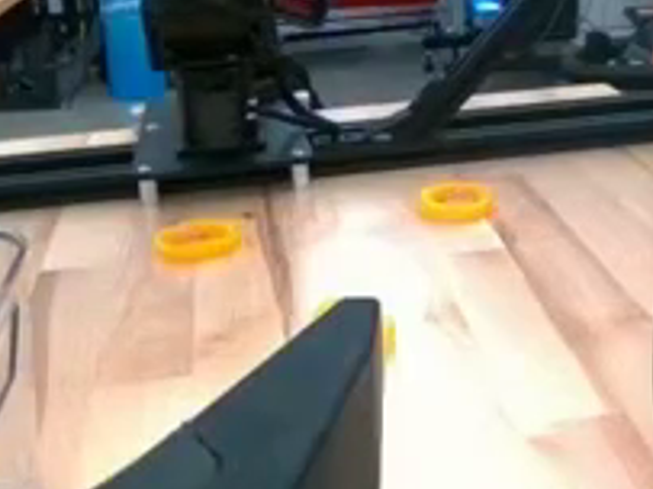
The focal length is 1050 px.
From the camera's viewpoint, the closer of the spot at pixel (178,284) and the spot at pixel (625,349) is the spot at pixel (625,349).
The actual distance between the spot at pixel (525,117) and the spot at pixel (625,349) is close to 0.347 m.
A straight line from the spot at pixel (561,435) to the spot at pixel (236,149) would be 0.399 m long.
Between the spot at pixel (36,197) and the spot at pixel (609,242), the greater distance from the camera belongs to the spot at pixel (36,197).
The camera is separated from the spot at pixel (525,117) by 0.814 m.
